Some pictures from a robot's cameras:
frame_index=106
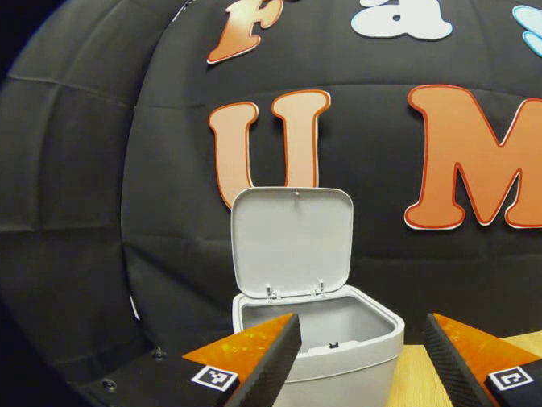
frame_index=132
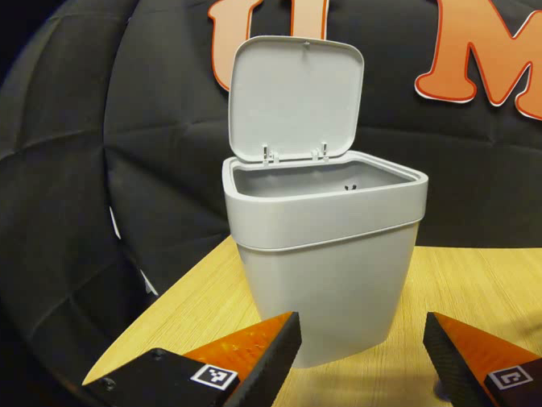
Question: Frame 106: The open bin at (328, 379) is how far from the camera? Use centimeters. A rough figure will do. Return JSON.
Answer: {"value_cm": 23}

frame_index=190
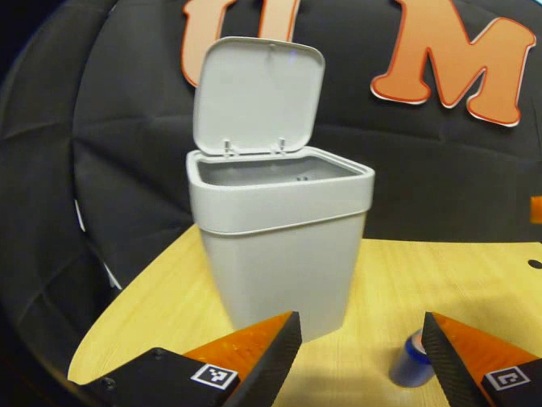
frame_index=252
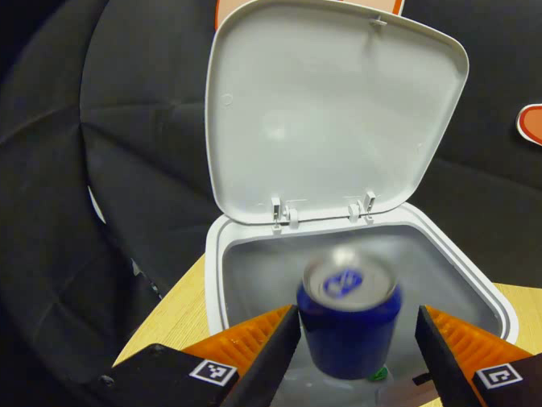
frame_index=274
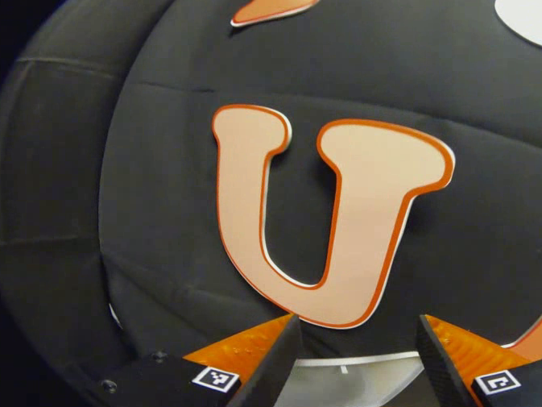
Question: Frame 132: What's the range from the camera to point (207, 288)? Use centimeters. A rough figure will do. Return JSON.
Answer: {"value_cm": 53}

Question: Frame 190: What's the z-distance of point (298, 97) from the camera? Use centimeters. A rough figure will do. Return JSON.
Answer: {"value_cm": 40}

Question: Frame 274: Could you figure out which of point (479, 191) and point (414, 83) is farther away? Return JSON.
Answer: {"value": "point (414, 83)"}

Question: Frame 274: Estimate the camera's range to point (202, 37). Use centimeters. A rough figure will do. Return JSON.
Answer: {"value_cm": 39}

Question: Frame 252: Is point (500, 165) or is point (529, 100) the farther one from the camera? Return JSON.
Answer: {"value": "point (500, 165)"}

